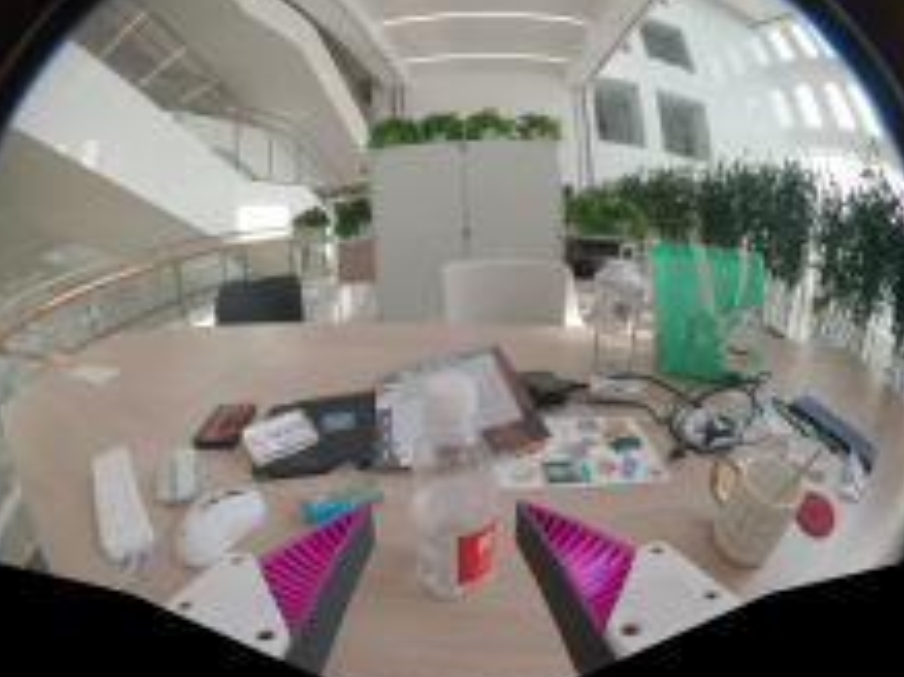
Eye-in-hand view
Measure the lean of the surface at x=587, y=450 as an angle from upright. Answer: Approx. 89°
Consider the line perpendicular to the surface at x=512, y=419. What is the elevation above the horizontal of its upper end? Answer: Approx. 74°
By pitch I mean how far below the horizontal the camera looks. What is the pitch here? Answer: Approx. 18°
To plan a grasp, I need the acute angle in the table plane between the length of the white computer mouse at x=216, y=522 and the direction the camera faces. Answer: Approx. 22°
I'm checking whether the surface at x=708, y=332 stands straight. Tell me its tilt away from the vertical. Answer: Approx. 1°
